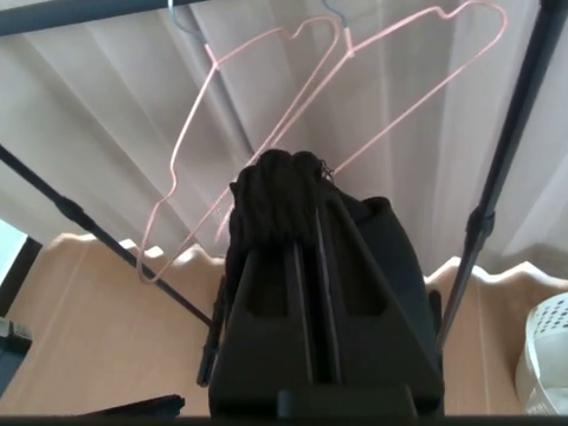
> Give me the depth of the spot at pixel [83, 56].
73.1 cm
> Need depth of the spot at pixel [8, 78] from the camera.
82.0 cm
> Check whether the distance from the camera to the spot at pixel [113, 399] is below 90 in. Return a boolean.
true
